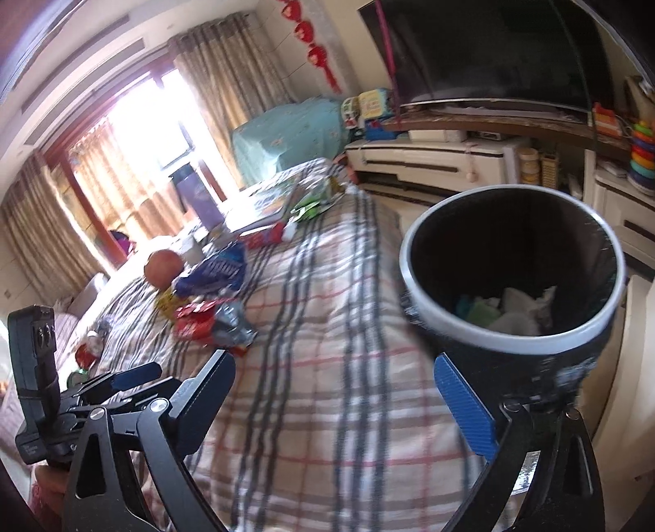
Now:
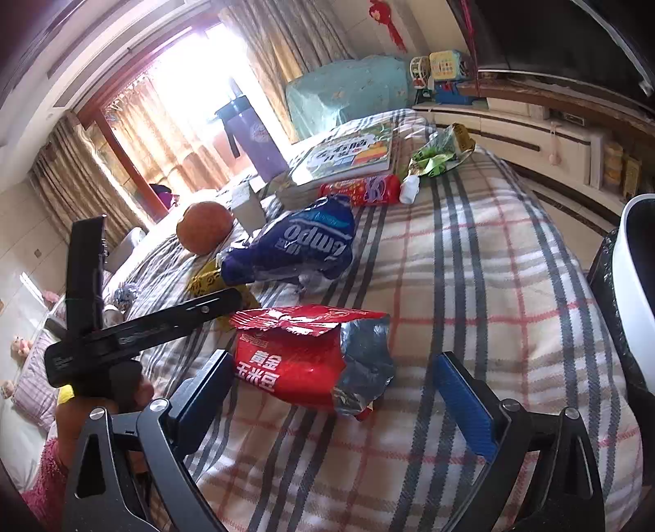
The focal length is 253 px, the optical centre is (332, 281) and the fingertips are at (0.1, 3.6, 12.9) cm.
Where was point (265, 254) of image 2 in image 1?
[197, 278]
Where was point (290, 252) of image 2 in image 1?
[210, 276]
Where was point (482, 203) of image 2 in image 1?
[328, 232]
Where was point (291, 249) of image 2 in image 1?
[211, 275]
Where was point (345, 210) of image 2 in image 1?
[240, 249]
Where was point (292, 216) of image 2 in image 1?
[212, 257]
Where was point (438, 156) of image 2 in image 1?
[311, 204]
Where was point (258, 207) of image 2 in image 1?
[199, 252]
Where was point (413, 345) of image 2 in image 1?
[269, 316]
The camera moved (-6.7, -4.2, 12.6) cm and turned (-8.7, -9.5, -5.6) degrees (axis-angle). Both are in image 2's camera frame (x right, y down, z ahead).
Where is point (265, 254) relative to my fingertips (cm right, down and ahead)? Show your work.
Match in image 1: (197, 278)
Lens distortion: significant, but it mostly cancels in the depth
Without the rotation = (197, 278) rotated by (8.7, 9.5, 5.6) degrees = (248, 230)
Shift in y = 230 − 254 = -24 px
Pixels from centre = 230 − 281 = -51 px
Depth = (focal length × move down − pixels from centre × move ahead) ÷ shift = (253 × (-4.2) − (-51) × 12.6) ÷ (-24) = (-1062.6 − (-642.6)) ÷ (-24) = -420 ÷ (-24) = 17.5 cm
Right of the camera = (x − centre x) × depth ÷ focal length = (265 − 332) × 17.5 ÷ 253 = -4.6 cm
Down from the camera = (y − centre y) × depth ÷ focal length = (254 − 281) × 17.5 ÷ 253 = -1.9 cm
Offset = (right, down, depth) − fingertips = (-4.6, -1.9, 17.5) − (0.1, 3.6, 12.9) = (-4.7, -5.5, 4.6) cm
Between the fingers? no
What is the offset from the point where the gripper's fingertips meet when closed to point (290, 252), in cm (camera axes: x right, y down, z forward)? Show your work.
Match in image 1: (210, 276)
Lens distortion: too large to triangulate
Estimated depth ≈ 16.8 cm
Right of the camera = (x − centre x) × depth ÷ focal length = (290 − 332) × 16.8 ÷ 253 = -2.8 cm
Down from the camera = (y − centre y) × depth ÷ focal length = (252 − 281) × 16.8 ÷ 253 = -1.9 cm
Offset = (right, down, depth) − fingertips = (-2.8, -1.9, 16.8) − (0.1, 3.6, 12.9) = (-2.9, -5.5, 3.9) cm
Between the fingers? no
